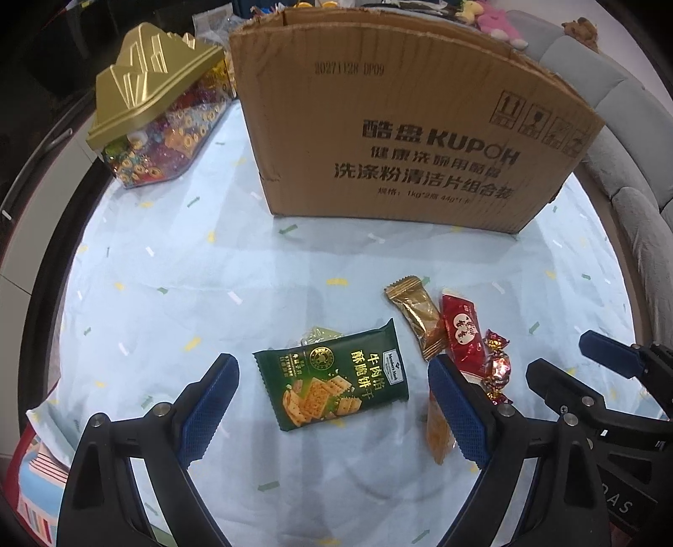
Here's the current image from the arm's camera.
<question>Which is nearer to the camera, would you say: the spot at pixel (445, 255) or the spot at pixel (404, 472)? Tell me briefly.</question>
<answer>Looks like the spot at pixel (404, 472).</answer>
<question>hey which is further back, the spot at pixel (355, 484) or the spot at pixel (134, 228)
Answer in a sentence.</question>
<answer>My answer is the spot at pixel (134, 228).</answer>
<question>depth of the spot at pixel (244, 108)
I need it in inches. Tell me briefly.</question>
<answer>Close to 4.4 inches.</answer>
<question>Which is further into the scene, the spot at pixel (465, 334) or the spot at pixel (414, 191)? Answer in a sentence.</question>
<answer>The farther one is the spot at pixel (414, 191).</answer>
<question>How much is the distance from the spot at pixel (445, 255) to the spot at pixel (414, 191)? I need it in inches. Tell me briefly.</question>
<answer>Somewhere around 2.3 inches.</answer>
